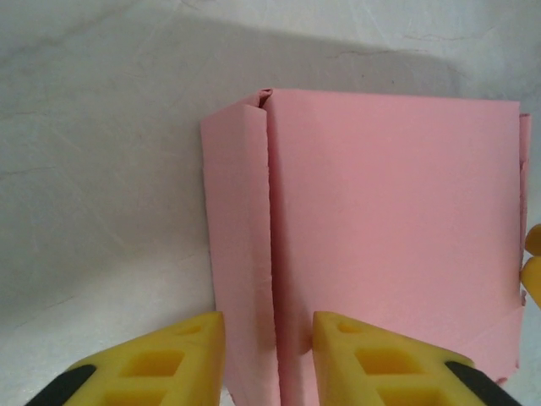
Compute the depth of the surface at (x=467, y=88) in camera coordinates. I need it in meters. 0.202 meters.
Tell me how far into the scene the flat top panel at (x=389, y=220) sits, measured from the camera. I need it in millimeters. 110 millimeters.
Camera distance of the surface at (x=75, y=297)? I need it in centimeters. 10.5 centimeters.
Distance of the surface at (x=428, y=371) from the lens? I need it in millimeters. 60 millimeters.
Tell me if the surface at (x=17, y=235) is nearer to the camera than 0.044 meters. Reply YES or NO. NO.
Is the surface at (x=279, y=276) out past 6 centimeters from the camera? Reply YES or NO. YES.
